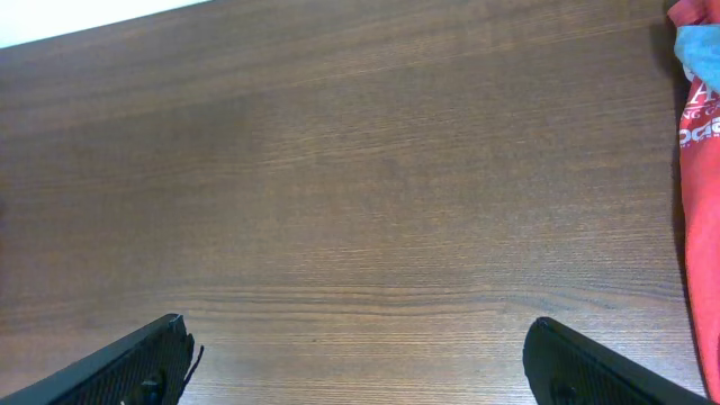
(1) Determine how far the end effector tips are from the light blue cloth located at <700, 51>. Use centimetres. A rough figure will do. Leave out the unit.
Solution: 43
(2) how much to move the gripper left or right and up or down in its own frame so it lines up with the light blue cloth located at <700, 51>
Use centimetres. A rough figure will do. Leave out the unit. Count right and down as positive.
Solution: 31, -6
